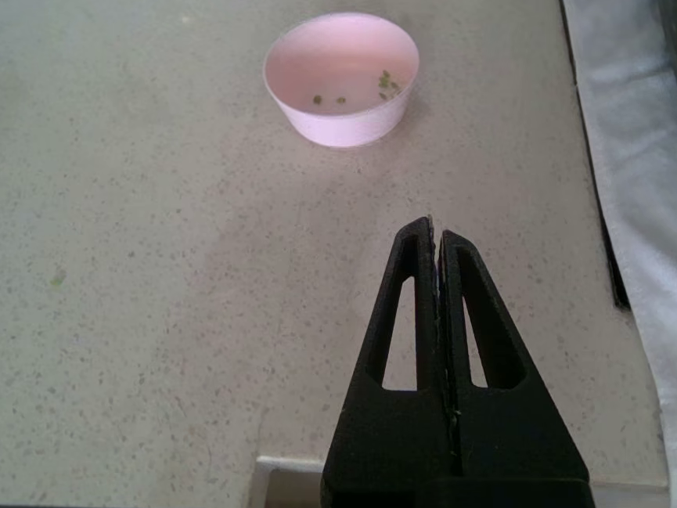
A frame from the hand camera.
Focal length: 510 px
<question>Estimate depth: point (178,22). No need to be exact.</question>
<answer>~537 mm.</answer>
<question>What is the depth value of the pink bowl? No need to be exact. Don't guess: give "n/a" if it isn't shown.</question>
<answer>~456 mm.</answer>
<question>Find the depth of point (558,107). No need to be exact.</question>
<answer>~425 mm.</answer>
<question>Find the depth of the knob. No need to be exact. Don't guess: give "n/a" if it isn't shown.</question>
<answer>n/a</answer>
